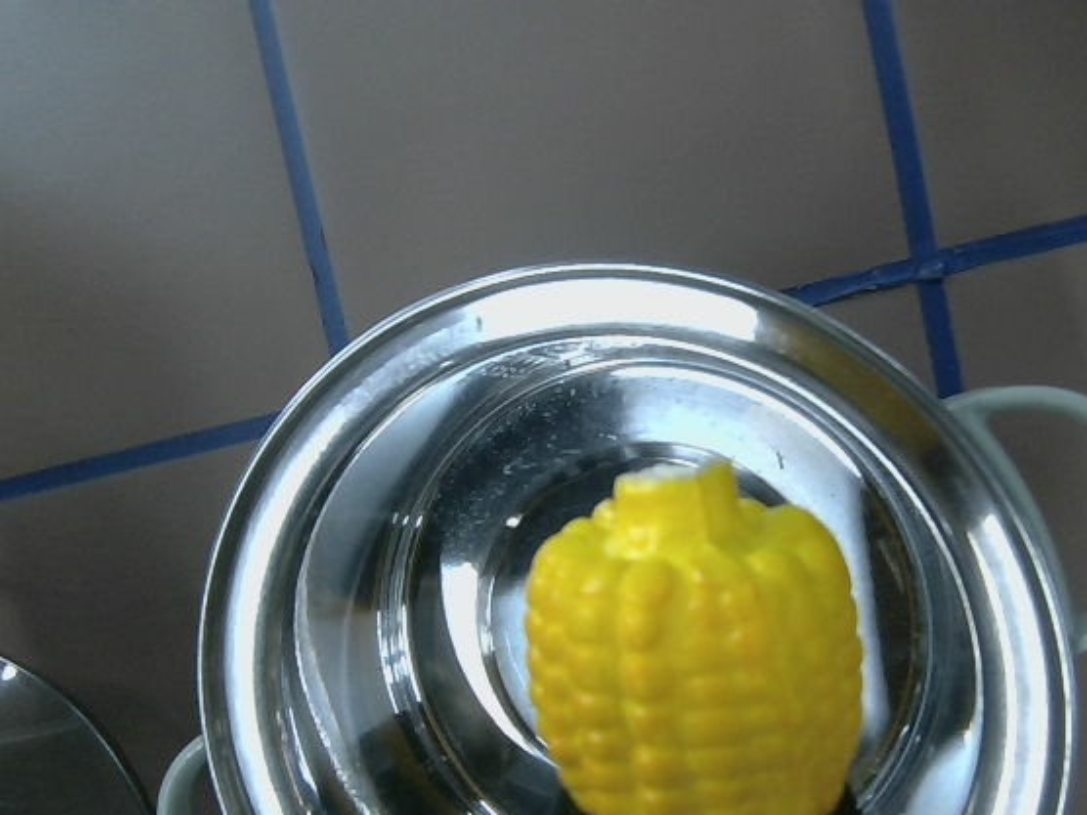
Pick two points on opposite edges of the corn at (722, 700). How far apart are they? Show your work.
True size ≈ 4.7 cm
Endpoints: (534, 700), (859, 700)
Size in pixels = 859 - 534 = 325 px
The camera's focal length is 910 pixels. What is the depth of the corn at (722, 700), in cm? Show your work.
Depth = focal length * true size / size in pixels = 910 * 4.7 / 325 = 13.2 cm
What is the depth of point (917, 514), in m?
0.24
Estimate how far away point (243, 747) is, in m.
0.27
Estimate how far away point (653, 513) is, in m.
0.13
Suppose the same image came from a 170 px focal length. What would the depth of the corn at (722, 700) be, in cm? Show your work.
Depth = focal length * true size / size in pixels = 170 * 4.7 / 325 = 2.5 cm
